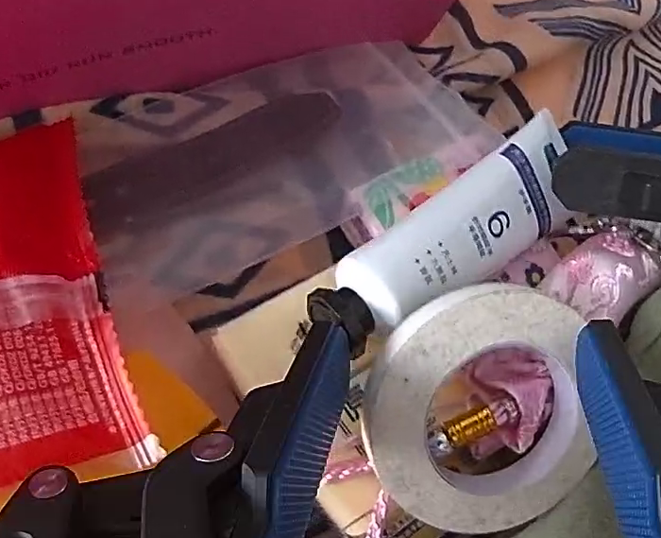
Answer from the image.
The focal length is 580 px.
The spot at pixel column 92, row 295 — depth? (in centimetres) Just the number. 13
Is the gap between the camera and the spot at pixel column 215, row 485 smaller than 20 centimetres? yes
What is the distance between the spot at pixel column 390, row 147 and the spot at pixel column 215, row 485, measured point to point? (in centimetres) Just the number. 12
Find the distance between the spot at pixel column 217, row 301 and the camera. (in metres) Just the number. 0.16
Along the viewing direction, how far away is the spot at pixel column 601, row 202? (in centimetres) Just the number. 15
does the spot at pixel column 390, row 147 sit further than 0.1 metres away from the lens yes
